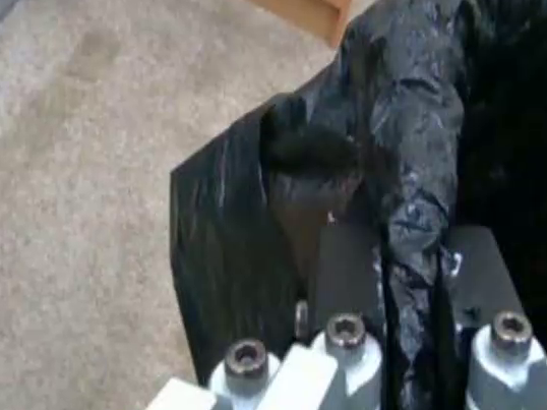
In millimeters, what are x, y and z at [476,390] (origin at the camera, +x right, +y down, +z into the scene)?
(34, 23, 79)

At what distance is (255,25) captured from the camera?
795mm

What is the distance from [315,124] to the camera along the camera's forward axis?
0.456 ft

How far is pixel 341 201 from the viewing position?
0.135m

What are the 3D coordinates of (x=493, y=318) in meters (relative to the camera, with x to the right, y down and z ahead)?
(0.037, 0.014, 0.079)

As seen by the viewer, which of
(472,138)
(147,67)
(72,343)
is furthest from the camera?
(147,67)

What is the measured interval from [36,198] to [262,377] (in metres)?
0.489

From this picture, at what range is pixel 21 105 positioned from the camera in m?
0.582

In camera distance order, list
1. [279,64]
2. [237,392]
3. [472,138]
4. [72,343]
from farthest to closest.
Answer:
[279,64] > [72,343] > [472,138] > [237,392]

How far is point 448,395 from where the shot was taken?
8.9 cm

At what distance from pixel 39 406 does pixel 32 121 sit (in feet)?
0.828

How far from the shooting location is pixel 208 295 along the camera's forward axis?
6.41 inches

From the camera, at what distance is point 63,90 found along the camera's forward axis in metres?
0.612

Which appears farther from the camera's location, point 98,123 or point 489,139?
point 98,123

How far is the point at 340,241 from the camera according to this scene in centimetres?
11.0

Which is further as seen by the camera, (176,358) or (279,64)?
(279,64)

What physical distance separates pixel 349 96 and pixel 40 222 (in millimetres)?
443

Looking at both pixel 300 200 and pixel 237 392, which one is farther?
pixel 300 200

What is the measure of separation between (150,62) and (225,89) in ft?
0.316

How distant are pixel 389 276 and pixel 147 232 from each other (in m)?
0.457

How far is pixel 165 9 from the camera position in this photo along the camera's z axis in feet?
2.466

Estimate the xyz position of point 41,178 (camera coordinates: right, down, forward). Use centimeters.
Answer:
(-22.7, -1.9, 53.7)

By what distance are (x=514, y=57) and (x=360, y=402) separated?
5.05 inches
